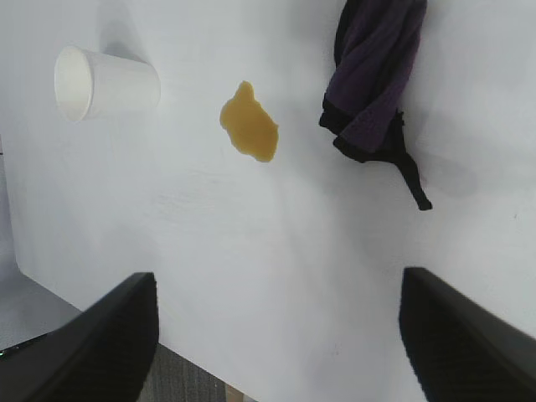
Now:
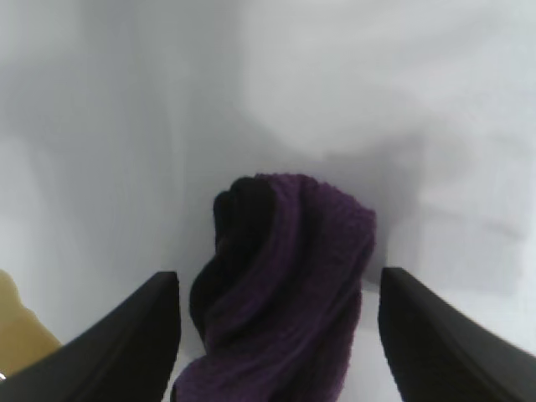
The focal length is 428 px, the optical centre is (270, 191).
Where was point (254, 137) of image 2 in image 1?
out of view
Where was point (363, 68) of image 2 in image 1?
out of view
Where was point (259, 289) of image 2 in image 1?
[362, 14]
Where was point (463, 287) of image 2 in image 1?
[478, 30]
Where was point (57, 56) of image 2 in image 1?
out of view
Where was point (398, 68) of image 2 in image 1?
out of view
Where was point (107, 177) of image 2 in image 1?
[302, 17]
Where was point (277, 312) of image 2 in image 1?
[371, 29]
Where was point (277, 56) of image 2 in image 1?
out of view
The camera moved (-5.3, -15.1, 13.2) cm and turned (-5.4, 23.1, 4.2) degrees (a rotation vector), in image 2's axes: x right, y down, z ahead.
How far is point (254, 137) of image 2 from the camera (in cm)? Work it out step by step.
Match in image 1: out of view, so can't triangulate
Depth by eye: about 14.1 cm
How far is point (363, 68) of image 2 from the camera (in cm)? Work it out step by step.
Match in image 1: out of view, so can't triangulate
Depth by eye: about 12.8 cm
